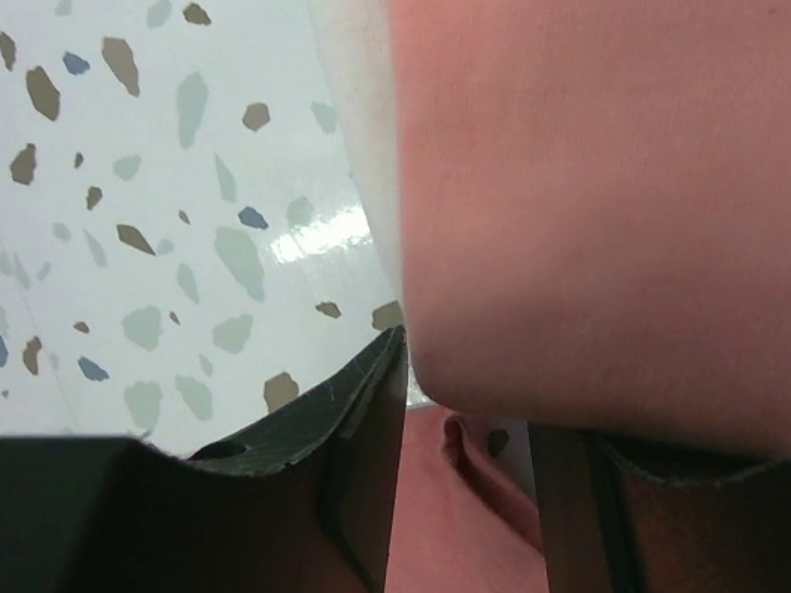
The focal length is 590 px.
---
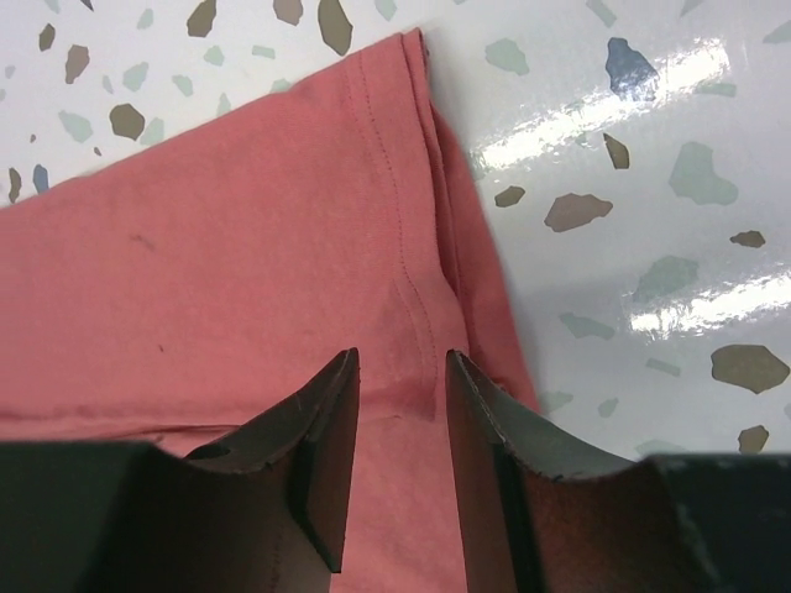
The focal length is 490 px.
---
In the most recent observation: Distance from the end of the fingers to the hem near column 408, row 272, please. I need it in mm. 44
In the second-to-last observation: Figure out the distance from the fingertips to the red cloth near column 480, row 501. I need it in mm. 40
